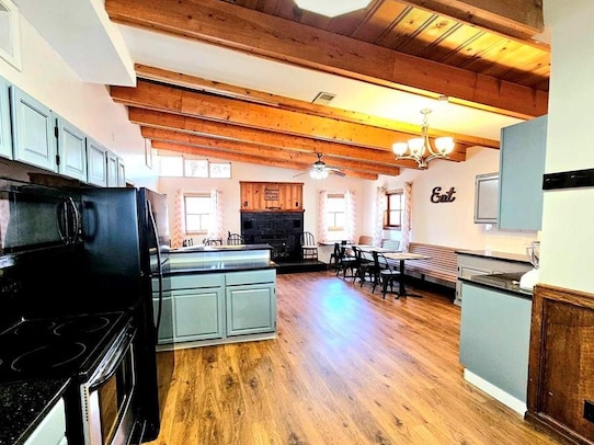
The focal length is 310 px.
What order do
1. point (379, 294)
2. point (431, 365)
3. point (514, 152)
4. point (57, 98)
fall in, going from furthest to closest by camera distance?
point (379, 294), point (431, 365), point (514, 152), point (57, 98)

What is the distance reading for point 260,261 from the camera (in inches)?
150

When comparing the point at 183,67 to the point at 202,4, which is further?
the point at 183,67

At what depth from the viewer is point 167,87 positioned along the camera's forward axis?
12.0ft

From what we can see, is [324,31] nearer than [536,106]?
Yes

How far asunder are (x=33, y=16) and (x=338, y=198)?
300 inches

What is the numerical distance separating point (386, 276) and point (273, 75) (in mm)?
3856

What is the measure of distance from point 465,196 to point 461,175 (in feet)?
1.25

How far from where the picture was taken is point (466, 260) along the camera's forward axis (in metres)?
4.86

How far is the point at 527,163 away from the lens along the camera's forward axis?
233 cm

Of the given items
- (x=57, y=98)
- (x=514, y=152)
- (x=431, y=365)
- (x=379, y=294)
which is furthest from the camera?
(x=379, y=294)

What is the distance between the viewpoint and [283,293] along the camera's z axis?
18.5 feet

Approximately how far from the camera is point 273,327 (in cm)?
349

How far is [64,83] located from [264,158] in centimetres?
546

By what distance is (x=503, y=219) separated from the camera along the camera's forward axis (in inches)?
99.3

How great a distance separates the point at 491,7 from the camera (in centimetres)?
186

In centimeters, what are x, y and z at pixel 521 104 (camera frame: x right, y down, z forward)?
(207, -109, 301)

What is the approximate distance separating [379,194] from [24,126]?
7.24 m

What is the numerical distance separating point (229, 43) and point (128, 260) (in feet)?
5.16

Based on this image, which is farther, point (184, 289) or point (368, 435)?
point (184, 289)

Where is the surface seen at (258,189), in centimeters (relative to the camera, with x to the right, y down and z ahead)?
(-103, -86, 798)

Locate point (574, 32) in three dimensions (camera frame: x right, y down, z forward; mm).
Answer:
(1597, -1095, 1900)

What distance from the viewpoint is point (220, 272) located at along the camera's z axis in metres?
3.26
